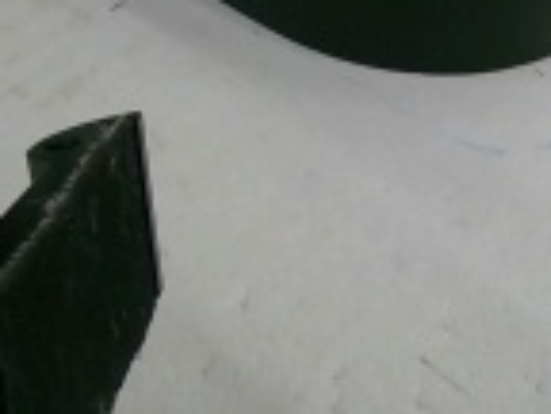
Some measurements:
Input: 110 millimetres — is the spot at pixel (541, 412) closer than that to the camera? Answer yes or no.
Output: no
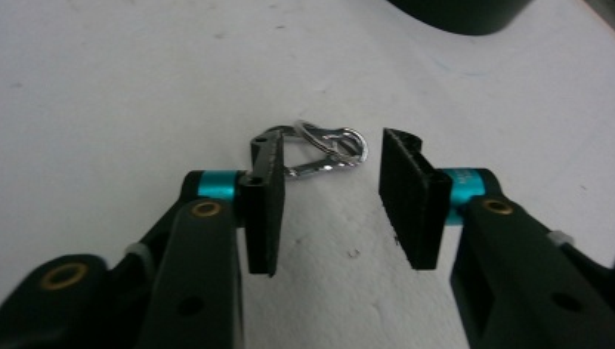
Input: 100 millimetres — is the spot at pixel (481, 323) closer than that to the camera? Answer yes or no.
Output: yes
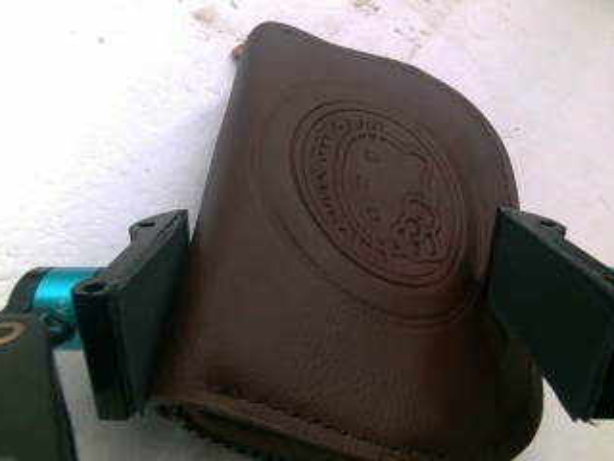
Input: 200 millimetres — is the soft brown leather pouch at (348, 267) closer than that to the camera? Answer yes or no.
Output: yes
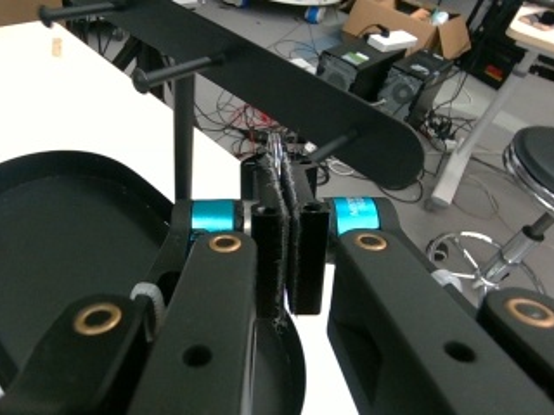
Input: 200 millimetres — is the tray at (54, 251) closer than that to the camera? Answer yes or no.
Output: no
